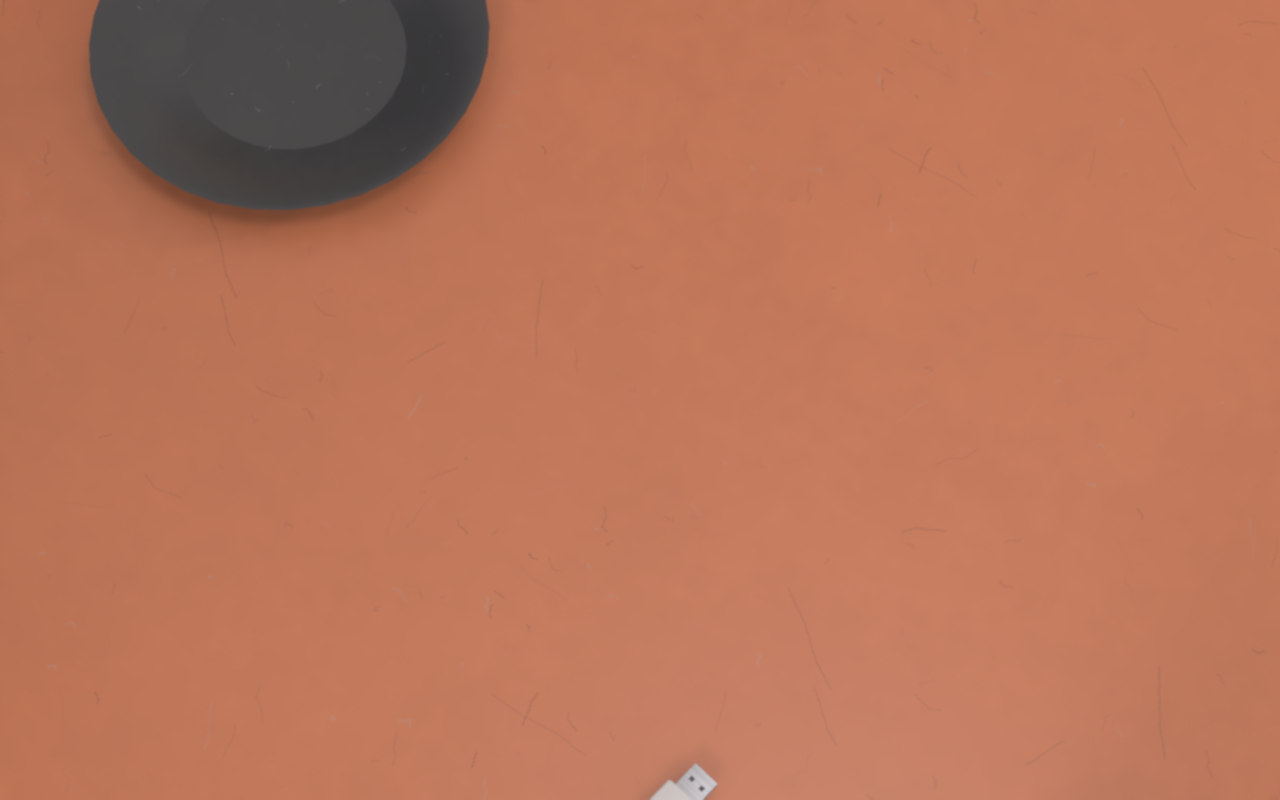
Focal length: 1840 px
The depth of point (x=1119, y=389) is 31 inches.
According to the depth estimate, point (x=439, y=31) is 33 inches from the camera.
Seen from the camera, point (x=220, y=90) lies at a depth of 33 inches.
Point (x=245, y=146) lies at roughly 32 inches from the camera.
